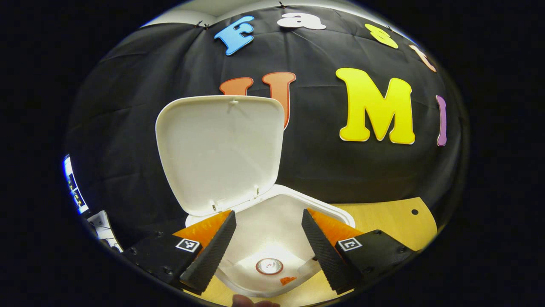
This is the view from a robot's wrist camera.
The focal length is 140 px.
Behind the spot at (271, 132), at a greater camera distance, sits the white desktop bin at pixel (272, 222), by 4.7 centimetres.
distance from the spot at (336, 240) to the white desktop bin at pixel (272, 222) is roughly 20.6 centimetres
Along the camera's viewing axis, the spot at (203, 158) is 14.6 centimetres out.
